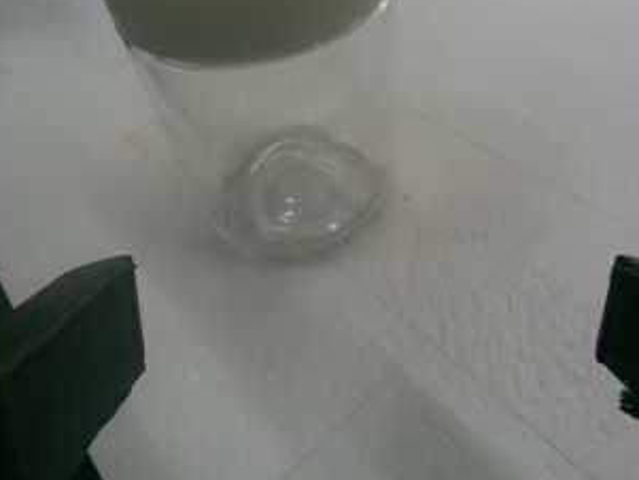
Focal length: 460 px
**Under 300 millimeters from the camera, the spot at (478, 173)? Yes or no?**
Yes

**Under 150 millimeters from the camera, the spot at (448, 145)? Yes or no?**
No

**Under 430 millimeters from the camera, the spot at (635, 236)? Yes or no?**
Yes

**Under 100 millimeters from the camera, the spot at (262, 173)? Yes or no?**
No

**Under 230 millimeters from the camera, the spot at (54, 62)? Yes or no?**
No

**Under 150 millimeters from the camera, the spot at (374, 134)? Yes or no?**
No

